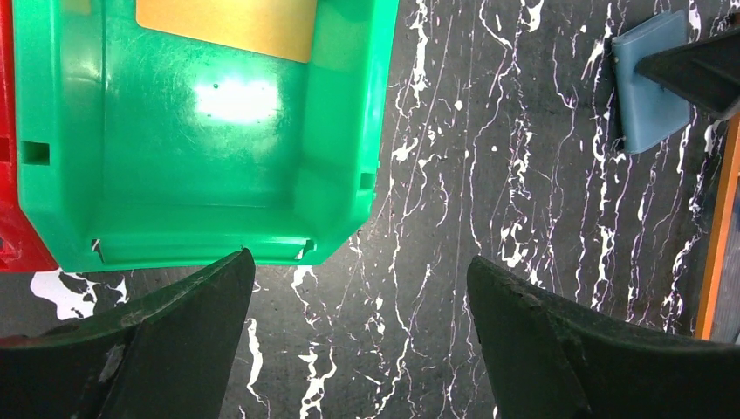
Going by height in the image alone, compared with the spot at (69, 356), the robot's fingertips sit higher.
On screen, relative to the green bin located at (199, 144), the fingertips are lower.
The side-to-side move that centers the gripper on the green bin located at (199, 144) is 8.4 cm left.
